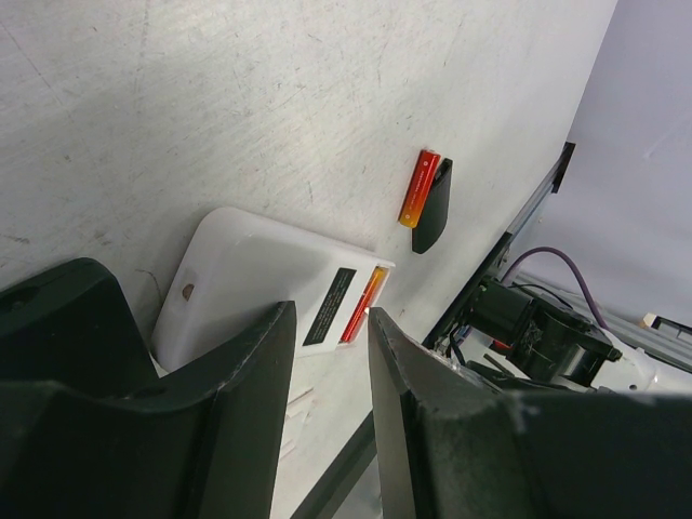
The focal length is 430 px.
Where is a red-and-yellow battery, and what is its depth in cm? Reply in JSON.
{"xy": [426, 167], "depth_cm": 22.8}
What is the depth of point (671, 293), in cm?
68.6
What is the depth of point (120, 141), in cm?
9.7
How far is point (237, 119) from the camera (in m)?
0.12
